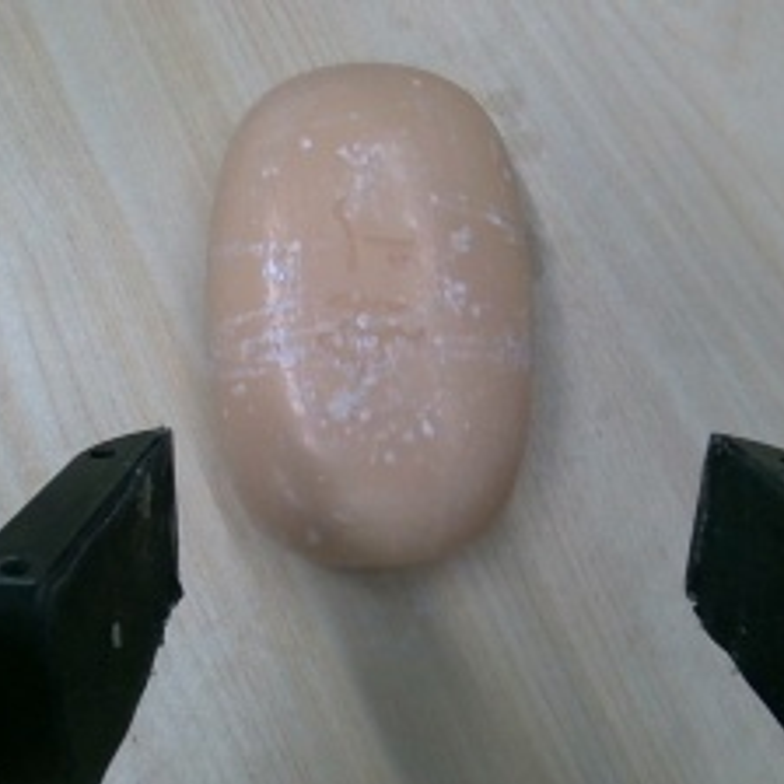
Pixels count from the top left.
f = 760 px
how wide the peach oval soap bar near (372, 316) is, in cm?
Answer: 5.5 centimetres
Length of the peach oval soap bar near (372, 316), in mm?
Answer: 90 millimetres
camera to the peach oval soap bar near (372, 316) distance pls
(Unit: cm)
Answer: 12.6 centimetres
